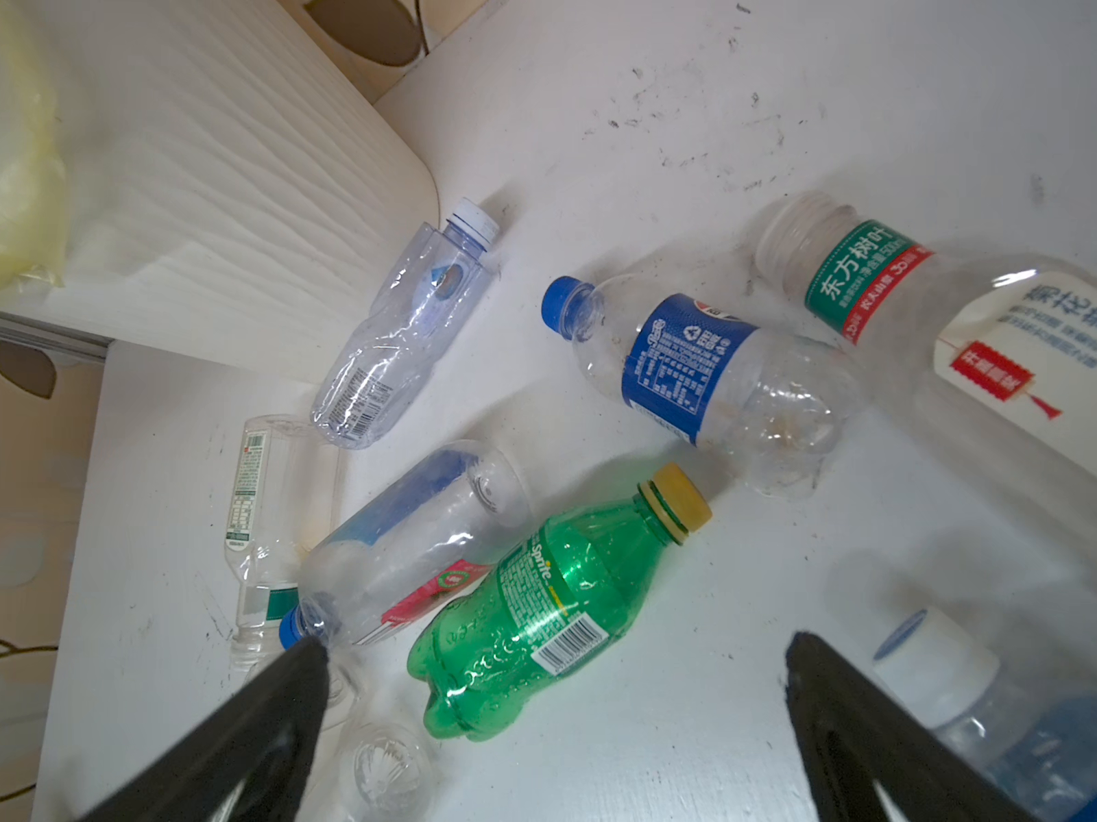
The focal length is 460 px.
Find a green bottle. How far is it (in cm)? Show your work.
Pixel: (558, 601)
Edge pixels: (424, 714), (693, 485)
Apparent size = √((693 − 424)² + (714 − 485)²) = 353 px
Physical size ≈ 16.4 cm
Depth = focal length × physical size / apparent size = 460 × 16.4 / 353 = 21.4 cm
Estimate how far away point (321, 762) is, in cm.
26.8
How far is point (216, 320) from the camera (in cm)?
28.1
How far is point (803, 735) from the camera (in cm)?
8.9
